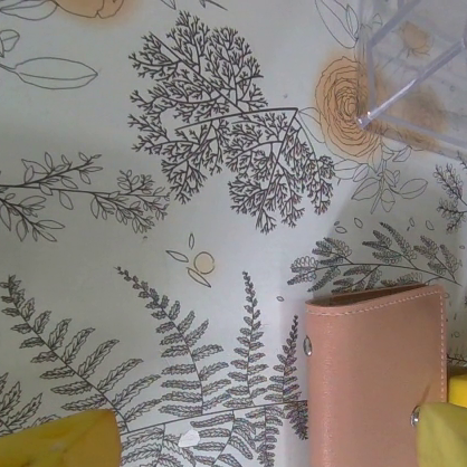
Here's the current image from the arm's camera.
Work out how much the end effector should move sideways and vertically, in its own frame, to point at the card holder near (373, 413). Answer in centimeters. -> The gripper should go 4.2 cm to the right and 5.2 cm down.
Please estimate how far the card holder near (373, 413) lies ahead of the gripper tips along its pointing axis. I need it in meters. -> Close to 0.058 m.
